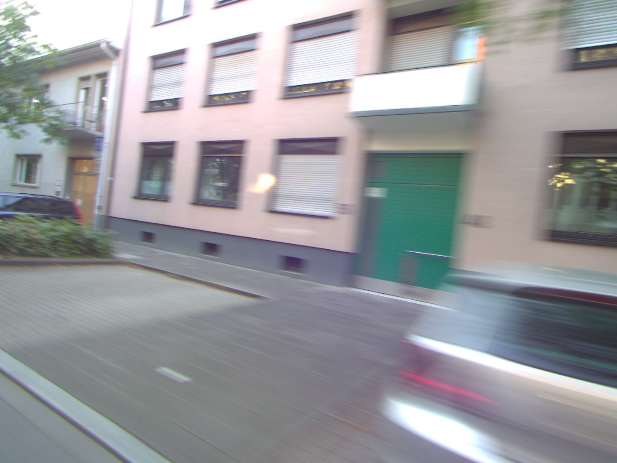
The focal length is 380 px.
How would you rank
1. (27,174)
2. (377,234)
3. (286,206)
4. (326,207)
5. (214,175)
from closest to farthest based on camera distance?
(377,234) → (326,207) → (286,206) → (214,175) → (27,174)

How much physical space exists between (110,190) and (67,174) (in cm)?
415

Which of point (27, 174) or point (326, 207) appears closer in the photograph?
point (326, 207)

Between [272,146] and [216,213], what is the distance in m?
2.69

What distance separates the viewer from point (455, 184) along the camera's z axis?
8.07 meters

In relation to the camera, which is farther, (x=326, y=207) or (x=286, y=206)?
(x=286, y=206)

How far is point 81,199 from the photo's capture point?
1693cm

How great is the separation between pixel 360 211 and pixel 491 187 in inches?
120

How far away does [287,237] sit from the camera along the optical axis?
1013 centimetres

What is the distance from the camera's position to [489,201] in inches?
289

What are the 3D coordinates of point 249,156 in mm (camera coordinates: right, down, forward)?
(-1681, -2075, 11072)

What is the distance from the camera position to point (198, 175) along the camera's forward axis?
12.5 metres

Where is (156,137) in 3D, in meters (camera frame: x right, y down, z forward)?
(-5.27, -3.15, 13.63)

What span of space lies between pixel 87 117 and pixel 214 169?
730 cm

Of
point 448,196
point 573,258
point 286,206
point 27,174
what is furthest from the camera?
point 27,174

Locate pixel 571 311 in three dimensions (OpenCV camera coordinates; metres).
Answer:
(1.25, 0.37, 1.74)

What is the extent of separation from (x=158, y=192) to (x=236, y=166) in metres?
2.88

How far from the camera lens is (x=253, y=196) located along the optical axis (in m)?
10.9

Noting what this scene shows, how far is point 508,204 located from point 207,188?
9470mm

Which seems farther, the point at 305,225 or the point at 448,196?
the point at 305,225

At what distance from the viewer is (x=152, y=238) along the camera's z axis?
13945 mm

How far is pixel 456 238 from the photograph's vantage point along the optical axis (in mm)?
8000

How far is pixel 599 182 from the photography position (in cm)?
1016
